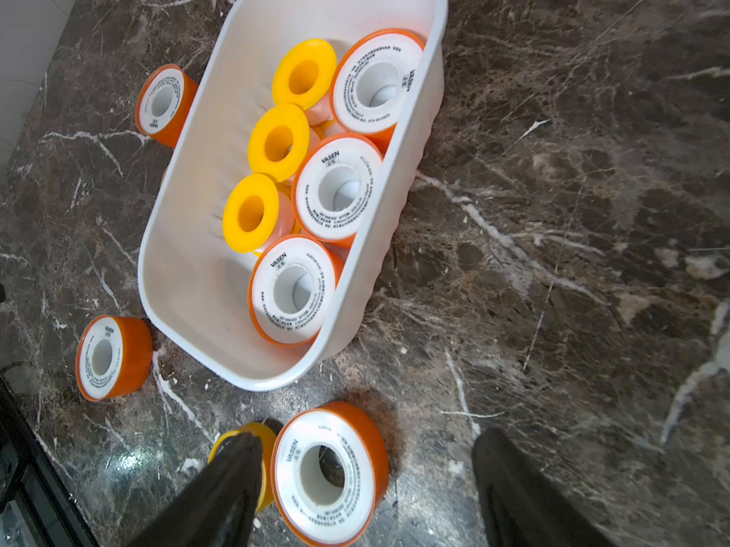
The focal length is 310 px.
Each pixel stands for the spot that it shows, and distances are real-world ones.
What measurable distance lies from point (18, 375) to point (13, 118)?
40.0 centimetres

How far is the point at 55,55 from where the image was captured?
0.478 metres

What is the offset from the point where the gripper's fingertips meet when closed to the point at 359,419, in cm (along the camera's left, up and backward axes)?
(0.5, -3.6, -9.9)

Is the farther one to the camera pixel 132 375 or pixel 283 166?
pixel 132 375

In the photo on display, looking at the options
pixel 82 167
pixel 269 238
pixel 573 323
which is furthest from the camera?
pixel 82 167

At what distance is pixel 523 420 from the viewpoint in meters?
0.170

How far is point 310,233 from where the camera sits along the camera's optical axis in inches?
8.24

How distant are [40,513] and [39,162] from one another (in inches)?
16.58

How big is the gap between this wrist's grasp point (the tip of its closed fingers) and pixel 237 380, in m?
0.101

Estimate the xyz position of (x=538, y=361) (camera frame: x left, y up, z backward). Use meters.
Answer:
(-0.097, -0.046, -0.171)

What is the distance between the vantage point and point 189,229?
0.805 feet

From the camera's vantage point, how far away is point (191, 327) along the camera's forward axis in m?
0.199

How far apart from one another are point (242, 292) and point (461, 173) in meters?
0.190

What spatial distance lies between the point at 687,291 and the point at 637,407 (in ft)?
0.194

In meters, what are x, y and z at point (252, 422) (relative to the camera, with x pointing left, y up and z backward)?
(0.087, -0.108, -0.239)

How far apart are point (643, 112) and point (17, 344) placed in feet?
2.165

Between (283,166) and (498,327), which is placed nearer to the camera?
(498,327)

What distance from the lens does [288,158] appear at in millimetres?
227

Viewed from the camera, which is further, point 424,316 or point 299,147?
point 299,147

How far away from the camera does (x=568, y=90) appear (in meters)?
0.186

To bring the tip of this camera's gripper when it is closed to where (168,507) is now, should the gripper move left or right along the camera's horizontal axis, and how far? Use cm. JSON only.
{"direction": "left", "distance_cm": 4.4}

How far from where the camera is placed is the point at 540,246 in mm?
179

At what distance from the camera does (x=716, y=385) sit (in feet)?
0.466

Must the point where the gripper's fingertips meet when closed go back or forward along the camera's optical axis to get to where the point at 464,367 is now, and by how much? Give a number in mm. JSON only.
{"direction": "forward", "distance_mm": 90}

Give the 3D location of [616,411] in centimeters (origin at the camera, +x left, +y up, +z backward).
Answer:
(-12.8, -6.6, -15.5)

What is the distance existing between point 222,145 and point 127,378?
21.0 centimetres

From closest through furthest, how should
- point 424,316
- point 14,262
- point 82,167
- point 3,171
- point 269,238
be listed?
point 424,316
point 269,238
point 82,167
point 14,262
point 3,171
